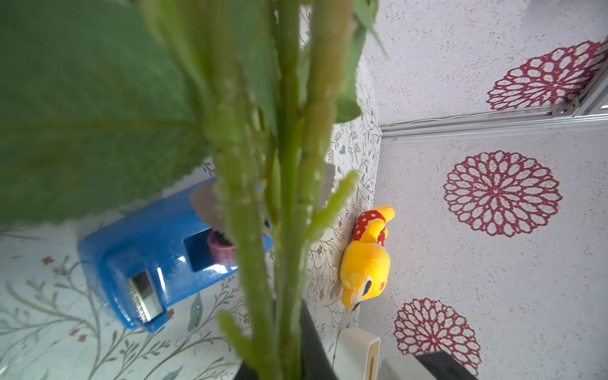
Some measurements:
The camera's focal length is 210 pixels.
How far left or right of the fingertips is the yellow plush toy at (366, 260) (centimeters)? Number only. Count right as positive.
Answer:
+13.4
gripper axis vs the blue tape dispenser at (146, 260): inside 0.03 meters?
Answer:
No
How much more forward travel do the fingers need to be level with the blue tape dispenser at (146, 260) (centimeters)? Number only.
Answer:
1.8
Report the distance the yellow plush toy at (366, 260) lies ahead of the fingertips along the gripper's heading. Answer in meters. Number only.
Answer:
0.213
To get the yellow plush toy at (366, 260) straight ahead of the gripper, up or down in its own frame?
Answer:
down
